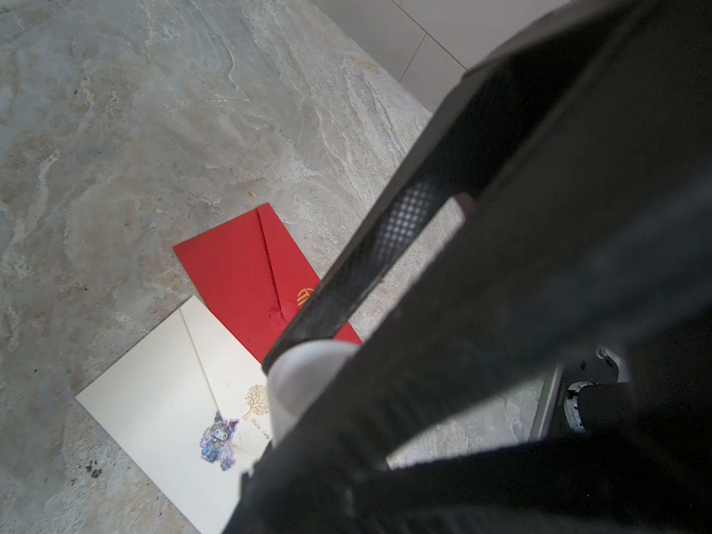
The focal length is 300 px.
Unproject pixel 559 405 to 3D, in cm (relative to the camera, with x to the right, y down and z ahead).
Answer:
(24.1, 15.7, 38.8)

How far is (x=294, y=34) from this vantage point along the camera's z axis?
46.0cm

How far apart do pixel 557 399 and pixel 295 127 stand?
0.455 meters

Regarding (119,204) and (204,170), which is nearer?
(119,204)

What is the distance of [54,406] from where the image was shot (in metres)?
0.185

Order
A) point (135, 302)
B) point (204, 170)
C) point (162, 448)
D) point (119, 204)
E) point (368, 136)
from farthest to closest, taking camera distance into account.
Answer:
1. point (368, 136)
2. point (204, 170)
3. point (119, 204)
4. point (135, 302)
5. point (162, 448)

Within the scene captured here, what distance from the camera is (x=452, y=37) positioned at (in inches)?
20.21

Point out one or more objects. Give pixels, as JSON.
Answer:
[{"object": "white tube", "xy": [302, 384]}]

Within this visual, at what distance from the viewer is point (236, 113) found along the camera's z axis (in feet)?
1.175

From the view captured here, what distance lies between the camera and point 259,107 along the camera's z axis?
377 millimetres

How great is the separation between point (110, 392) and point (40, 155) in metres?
0.218

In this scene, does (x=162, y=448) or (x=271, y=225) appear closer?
(x=162, y=448)

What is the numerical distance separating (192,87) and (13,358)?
1.024 feet

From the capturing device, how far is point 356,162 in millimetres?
410

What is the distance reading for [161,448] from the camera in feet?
0.666

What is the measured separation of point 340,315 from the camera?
0.237ft

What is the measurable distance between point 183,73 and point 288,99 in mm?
129

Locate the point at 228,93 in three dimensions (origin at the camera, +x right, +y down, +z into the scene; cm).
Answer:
(-16.1, -20.2, 36.5)
